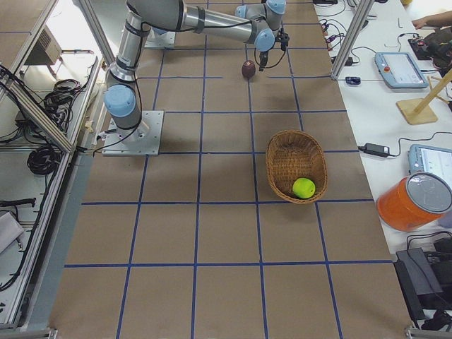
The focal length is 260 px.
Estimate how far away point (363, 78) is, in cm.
151.6
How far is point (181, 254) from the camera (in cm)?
96.3
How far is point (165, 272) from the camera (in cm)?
93.4
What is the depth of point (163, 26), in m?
0.81
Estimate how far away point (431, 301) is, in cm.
89.2
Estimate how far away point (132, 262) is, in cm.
95.2
